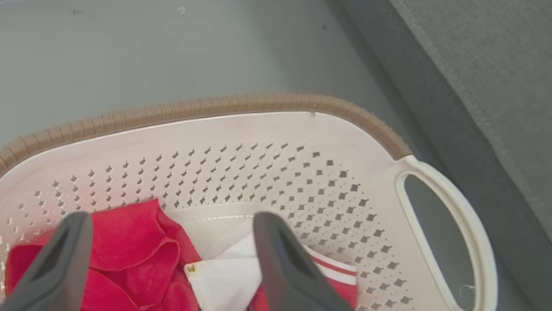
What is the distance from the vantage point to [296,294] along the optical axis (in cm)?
7.9

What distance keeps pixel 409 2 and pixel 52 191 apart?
1.127 ft

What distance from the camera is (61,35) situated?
40.5 cm

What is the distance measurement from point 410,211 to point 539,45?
15.3 centimetres

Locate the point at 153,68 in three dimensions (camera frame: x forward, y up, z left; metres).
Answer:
(0.430, 0.095, 0.131)

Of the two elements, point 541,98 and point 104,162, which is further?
point 541,98

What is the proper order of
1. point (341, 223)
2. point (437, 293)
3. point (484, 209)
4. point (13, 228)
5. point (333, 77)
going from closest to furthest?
point (13, 228) < point (437, 293) < point (341, 223) < point (484, 209) < point (333, 77)

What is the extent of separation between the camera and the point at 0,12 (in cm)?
39.0

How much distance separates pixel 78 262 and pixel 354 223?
26.8cm

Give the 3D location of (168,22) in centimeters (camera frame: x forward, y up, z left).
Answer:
(46.4, 15.5, 12.3)

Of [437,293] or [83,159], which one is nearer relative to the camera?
[83,159]

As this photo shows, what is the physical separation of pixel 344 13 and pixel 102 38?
31.3cm

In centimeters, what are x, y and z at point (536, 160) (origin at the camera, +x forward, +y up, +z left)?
(35.7, -0.4, -19.4)

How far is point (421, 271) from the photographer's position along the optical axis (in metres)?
0.290

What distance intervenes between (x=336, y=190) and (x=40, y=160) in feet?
0.715

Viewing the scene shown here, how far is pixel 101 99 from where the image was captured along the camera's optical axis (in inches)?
15.45

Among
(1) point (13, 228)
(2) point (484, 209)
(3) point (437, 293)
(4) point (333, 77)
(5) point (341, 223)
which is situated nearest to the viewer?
(1) point (13, 228)

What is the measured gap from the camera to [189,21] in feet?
1.558

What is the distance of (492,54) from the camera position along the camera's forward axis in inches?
14.12

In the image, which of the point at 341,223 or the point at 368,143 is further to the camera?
the point at 341,223

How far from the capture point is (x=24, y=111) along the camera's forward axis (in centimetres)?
35.6

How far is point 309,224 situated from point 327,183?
0.048 metres

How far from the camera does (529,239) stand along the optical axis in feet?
1.277
